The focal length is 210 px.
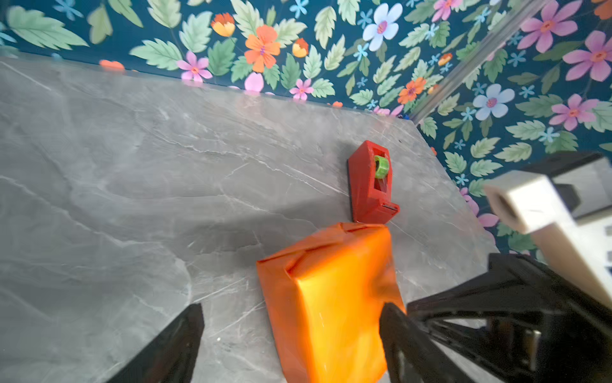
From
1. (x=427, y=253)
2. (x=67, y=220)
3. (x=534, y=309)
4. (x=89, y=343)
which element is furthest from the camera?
(x=427, y=253)

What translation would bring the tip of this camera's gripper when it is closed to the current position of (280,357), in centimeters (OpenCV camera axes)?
(-1.3, 11.9, 14.4)

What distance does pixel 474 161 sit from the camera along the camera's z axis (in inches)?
25.53

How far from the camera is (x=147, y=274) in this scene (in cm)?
24.0

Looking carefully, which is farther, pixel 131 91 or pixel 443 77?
pixel 443 77

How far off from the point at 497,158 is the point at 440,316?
664 mm

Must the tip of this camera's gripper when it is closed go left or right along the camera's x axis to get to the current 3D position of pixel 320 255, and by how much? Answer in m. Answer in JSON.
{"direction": "right", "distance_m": 0.026}

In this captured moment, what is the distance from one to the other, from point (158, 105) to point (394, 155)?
0.551 m

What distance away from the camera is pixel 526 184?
0.411 feet

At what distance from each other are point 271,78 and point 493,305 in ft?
1.659

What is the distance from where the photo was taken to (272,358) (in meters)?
0.248

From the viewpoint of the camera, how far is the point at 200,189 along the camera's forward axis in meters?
0.313

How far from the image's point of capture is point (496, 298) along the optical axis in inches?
5.94

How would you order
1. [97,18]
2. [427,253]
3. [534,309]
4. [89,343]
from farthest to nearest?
[427,253] > [97,18] > [89,343] > [534,309]

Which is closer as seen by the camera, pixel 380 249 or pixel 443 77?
pixel 380 249

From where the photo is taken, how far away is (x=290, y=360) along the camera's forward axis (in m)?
0.212

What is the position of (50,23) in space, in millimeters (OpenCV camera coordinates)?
(-355, -234, 311)

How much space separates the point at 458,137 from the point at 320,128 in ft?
1.627

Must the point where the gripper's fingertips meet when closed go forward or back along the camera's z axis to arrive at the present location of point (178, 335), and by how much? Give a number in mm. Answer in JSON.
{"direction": "back", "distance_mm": 21}

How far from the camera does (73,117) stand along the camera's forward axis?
291mm

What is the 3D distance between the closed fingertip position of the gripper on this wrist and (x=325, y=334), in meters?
0.108

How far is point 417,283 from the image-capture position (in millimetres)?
391

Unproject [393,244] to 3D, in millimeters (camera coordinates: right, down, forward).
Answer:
(195, 93, 415)

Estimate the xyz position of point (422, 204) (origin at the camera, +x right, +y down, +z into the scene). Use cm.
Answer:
(31.5, 2.4, 52.1)

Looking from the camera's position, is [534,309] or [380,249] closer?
[534,309]

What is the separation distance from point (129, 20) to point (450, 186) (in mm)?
810

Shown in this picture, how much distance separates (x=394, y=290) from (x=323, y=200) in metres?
0.193
